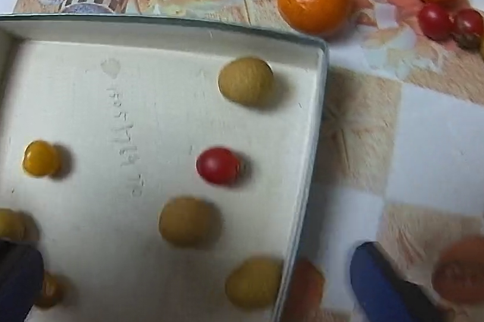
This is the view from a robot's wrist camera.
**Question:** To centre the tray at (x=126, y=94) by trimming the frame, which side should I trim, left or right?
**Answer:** Right

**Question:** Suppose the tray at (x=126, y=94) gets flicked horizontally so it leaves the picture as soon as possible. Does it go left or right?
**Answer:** Left

